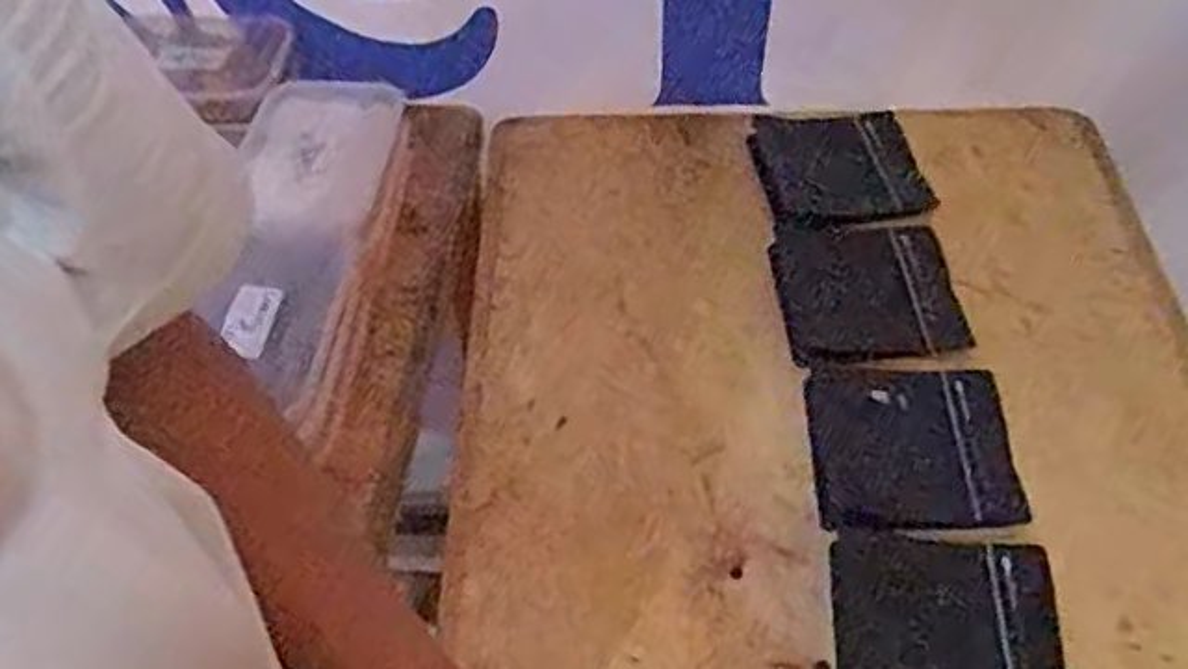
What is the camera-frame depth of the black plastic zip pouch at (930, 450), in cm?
77.8
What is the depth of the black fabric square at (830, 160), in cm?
96.3
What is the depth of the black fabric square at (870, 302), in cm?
87.4
